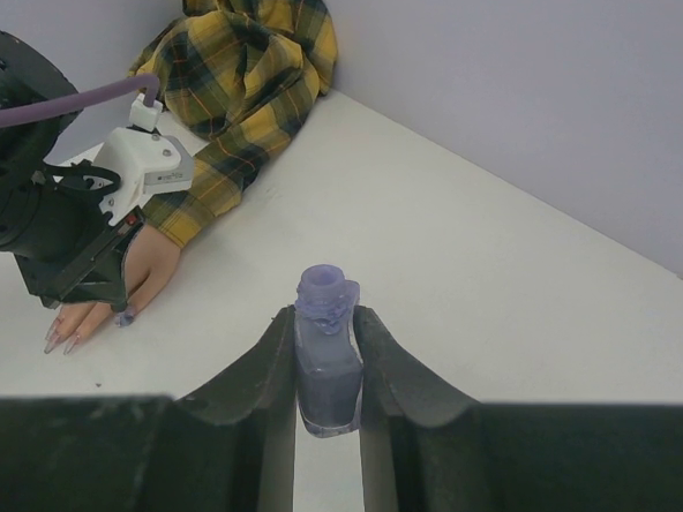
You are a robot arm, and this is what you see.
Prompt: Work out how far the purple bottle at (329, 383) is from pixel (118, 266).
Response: 32.3 cm

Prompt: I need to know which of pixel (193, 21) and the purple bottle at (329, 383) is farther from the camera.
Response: pixel (193, 21)

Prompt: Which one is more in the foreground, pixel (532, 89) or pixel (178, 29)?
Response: pixel (532, 89)

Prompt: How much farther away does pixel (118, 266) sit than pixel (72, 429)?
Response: 34.2 cm

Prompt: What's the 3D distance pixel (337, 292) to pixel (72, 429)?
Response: 9.2 cm

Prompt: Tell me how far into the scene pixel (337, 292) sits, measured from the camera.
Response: 12.2 cm

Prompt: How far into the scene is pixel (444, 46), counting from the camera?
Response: 54.1 cm

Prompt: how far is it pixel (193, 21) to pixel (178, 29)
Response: 2.5 cm

